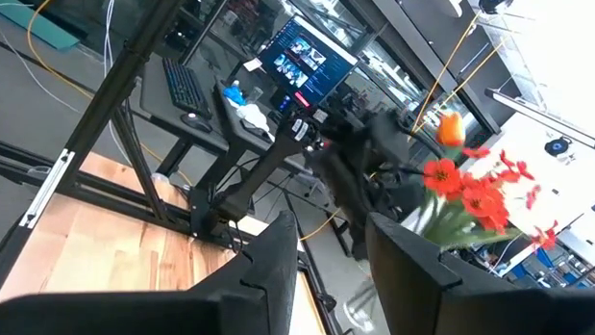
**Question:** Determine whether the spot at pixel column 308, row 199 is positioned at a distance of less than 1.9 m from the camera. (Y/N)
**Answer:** N.

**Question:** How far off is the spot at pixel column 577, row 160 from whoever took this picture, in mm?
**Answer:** It's roughly 4289 mm from the lens.

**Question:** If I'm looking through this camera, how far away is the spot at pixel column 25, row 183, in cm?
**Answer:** It's about 62 cm away.

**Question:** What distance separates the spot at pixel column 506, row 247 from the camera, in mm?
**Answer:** Roughly 2949 mm.

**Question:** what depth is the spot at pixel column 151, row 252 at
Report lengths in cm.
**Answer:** 70 cm or so.

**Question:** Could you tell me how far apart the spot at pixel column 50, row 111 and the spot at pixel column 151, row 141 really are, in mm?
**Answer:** They're about 680 mm apart.

